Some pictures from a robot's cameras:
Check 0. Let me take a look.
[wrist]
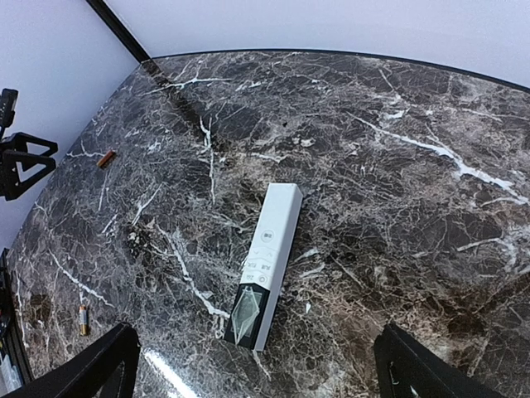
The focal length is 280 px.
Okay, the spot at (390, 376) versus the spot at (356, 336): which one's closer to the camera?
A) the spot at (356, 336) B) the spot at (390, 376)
B) the spot at (390, 376)

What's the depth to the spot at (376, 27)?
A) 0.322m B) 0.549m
A) 0.322m

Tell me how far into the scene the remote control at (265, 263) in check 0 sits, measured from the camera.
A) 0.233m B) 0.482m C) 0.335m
A) 0.233m

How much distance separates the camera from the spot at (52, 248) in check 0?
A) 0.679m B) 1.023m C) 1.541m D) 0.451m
D) 0.451m

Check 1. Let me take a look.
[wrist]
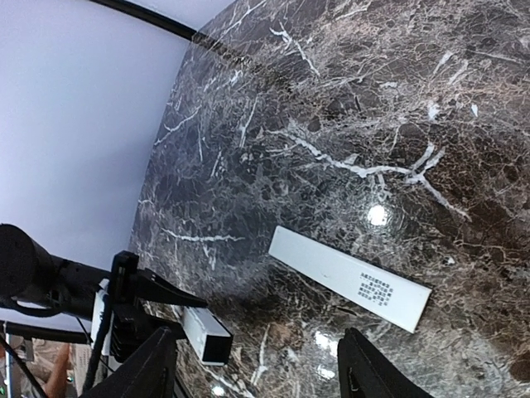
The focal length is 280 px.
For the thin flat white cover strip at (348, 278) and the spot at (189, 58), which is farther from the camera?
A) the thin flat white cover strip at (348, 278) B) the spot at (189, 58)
B) the spot at (189, 58)

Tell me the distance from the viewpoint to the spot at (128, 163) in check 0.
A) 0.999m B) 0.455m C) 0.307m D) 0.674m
B) 0.455m

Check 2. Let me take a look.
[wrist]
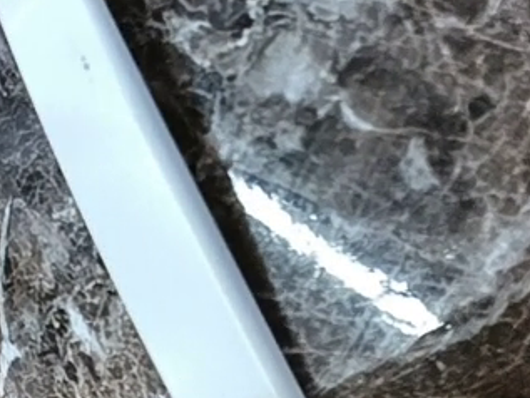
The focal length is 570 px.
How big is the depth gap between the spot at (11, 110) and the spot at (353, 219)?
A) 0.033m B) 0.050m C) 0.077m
B) 0.050m

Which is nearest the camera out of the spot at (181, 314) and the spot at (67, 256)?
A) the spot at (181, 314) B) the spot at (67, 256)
A) the spot at (181, 314)

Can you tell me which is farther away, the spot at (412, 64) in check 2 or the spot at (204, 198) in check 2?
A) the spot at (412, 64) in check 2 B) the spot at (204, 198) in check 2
B) the spot at (204, 198) in check 2

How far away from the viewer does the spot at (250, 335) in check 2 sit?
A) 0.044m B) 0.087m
B) 0.087m

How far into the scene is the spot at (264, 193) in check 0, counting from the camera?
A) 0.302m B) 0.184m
A) 0.302m

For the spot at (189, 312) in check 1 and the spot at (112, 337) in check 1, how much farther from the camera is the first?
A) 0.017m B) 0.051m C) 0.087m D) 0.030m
C) 0.087m

